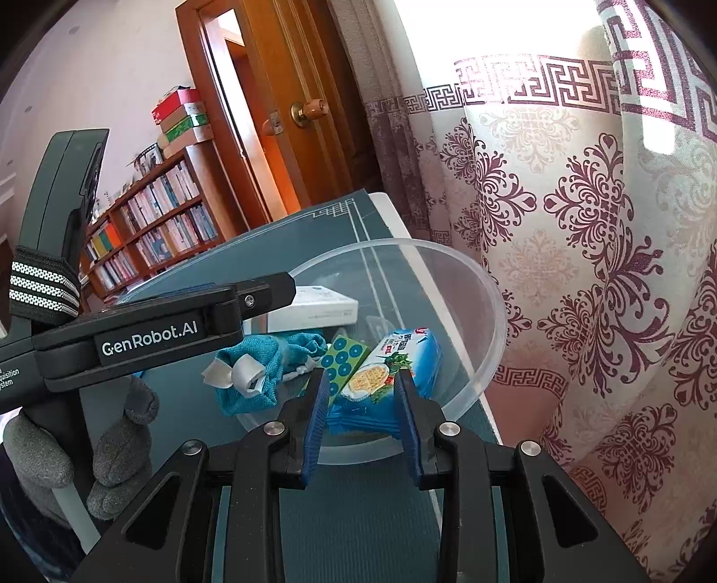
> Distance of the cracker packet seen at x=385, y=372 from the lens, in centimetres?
15.2 cm.
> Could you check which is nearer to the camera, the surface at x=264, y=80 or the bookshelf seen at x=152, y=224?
The surface at x=264, y=80.
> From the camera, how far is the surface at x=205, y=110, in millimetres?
992 mm.
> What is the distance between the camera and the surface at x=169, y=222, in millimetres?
1250 mm.
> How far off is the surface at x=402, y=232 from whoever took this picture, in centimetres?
36.8 cm.
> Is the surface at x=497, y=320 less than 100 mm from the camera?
No.
